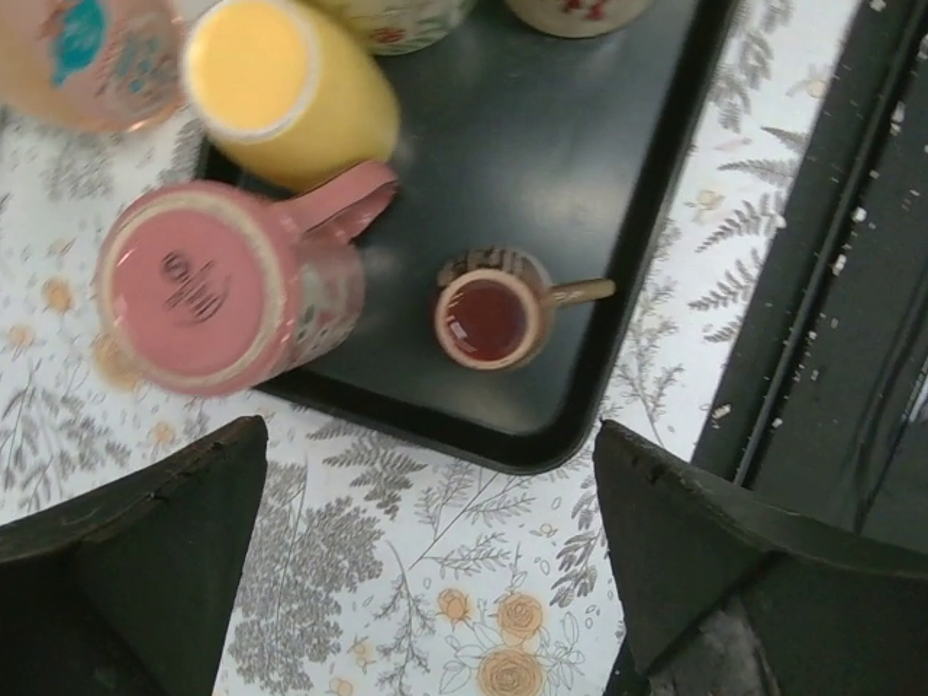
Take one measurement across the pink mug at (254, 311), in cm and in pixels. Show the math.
Actual span ≈ 7.3 cm
Edges: (241, 191), (262, 379)
Apparent span = √((262 - 241)² + (379 - 191)²) = 189 px
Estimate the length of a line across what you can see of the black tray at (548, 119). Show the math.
Actual span ≈ 14.0 cm
Edges: (395, 161), (646, 246)
Apparent span = √((646 - 395)² + (246 - 161)²) = 265 px
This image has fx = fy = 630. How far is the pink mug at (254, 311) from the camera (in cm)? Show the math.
Depth = focal length × actual span / apparent span = 630 × 7.3 / 189 = 24.3 cm
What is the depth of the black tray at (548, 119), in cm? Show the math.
Depth = focal length × actual span / apparent span = 630 × 14.0 / 265 = 33.3 cm
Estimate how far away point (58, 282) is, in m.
0.375
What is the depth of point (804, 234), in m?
0.320
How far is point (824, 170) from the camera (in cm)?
31.5
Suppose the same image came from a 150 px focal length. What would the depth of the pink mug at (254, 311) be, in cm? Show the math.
Depth = focal length × actual span / apparent span = 150 × 7.3 / 189 = 5.8 cm
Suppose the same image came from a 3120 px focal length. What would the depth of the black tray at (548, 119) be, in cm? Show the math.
Depth = focal length × actual span / apparent span = 3120 × 14.0 / 265 = 164.8 cm
